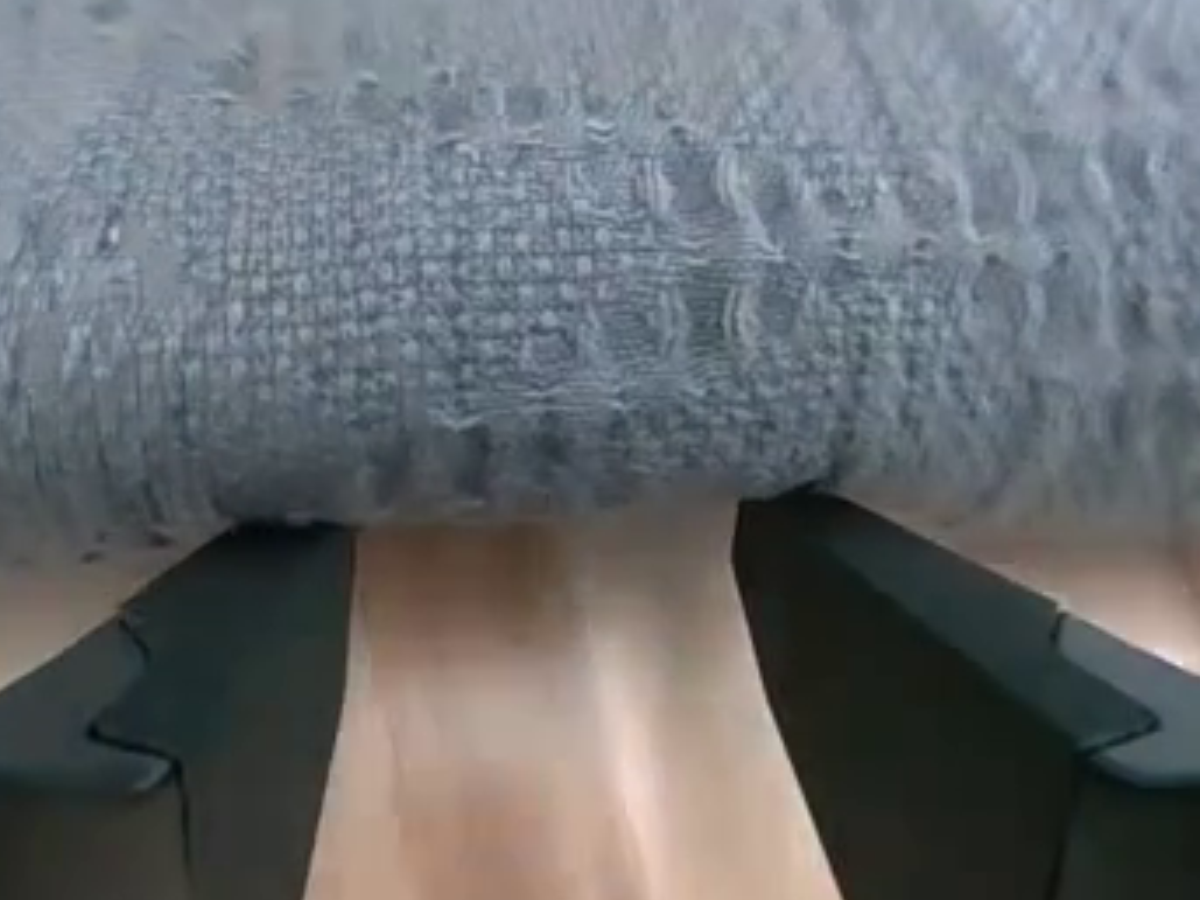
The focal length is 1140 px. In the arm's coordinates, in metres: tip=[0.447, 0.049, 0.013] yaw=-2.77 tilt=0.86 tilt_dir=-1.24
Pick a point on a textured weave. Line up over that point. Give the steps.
Textured weave: at (8, 183)
Where the gripper would land: (562, 524)
Error right in the image ≈ -0.048 m
Error up in the image ≈ 0.018 m
Image right, in the arm's axes = (cos(yaw), sin(yaw)) = (cos(-2.77), sin(-2.77)) = (-0.932, -0.363)
Image up, in the arm's axes = (-sin(yaw), cos(yaw)) = (0.363, -0.932)
Move = error right × image right + error up × image up = -0.048 × (-0.932, -0.363) + 0.018 × (0.363, -0.932) = (0.051, 0.001) m
Target = tip + move = (0.447, 0.049) + (0.051, 0.001) = (0.498, 0.050) m
Length of the move = √(0.051² + 0.001²) = 0.051 m
Lined up before the move (within 0.02 m)? 0.051 ≥ 0.02, so no
